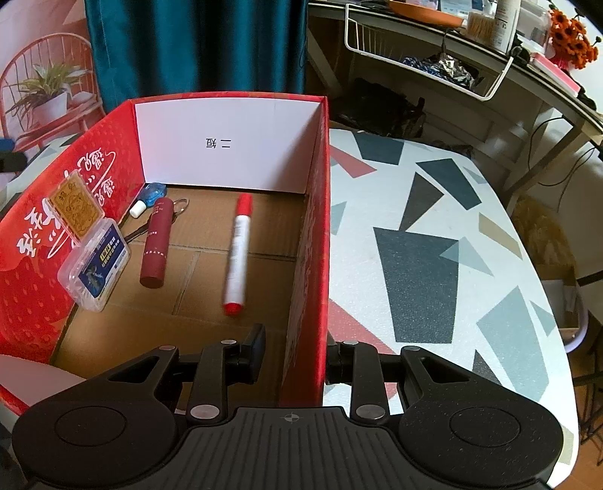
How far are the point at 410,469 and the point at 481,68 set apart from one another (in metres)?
1.139

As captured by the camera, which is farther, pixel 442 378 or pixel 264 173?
pixel 264 173

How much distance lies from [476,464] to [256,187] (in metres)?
0.329

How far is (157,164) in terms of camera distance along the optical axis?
1.024 ft

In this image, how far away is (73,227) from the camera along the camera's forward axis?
0.664 ft

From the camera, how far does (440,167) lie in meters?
0.448

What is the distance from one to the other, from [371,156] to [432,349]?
33.6 centimetres

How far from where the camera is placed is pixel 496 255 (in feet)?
1.031

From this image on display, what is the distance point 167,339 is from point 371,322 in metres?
0.179

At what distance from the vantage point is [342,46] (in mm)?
788

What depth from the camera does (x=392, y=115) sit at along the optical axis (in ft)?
2.757

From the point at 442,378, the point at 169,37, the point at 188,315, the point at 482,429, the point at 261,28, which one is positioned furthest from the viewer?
the point at 261,28

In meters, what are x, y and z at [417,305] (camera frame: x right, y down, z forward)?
(0.128, 0.041, 0.259)

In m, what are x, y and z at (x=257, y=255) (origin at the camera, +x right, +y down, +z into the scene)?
(-0.031, -0.009, 0.275)

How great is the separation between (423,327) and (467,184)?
1.090 feet

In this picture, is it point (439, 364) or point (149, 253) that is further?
point (149, 253)

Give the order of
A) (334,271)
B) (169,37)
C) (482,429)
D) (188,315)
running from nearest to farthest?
1. (482,429)
2. (188,315)
3. (334,271)
4. (169,37)

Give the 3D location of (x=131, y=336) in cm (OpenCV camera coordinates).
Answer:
(-13.6, 6.2, 21.2)

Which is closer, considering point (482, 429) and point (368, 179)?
point (482, 429)

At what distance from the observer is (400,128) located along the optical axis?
0.847 meters

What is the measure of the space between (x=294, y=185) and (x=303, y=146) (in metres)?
0.051

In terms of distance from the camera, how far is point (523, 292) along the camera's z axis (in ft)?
0.911

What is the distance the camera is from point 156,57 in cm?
36.9
